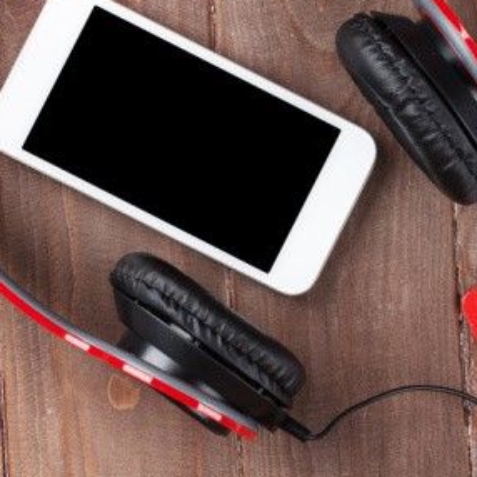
Q1. Tell me the width of the white smartphone at pixel <182, 139> in the real world.
A1. That'd be about 6 cm.

Q2. What's the camera's distance to the white smartphone at pixel <182, 139>?
A2. That's 55 cm.

Q3. For the log: distance between the headphone ear cup at pixel <207, 324> and the white smartphone at pixel <182, 139>?
A3. 7 cm or so.

Q4. wondering how long the white smartphone at pixel <182, 139> is
A4. About 13 cm.

